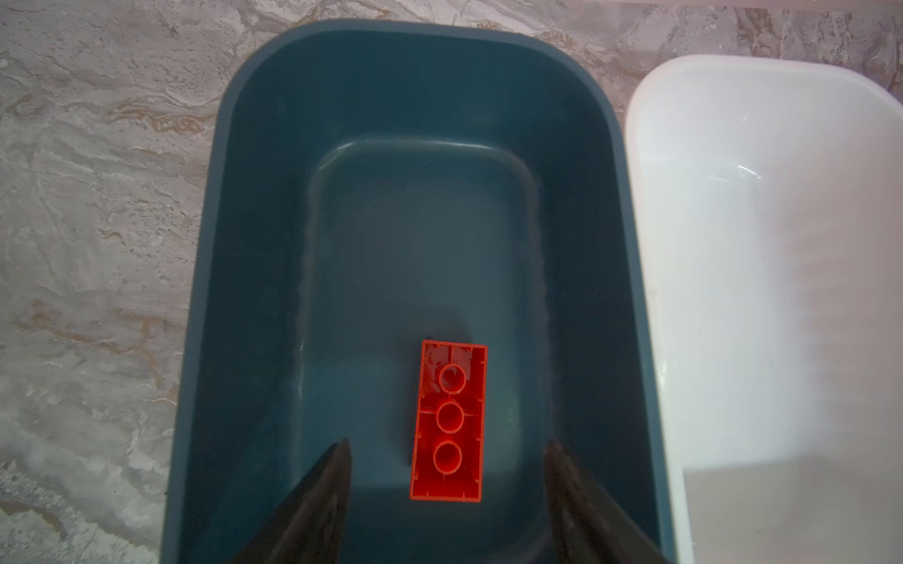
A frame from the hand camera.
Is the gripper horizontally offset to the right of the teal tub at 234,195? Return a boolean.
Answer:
true
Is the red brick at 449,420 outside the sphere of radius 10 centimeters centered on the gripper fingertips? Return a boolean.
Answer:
false
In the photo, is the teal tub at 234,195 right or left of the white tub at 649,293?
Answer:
left
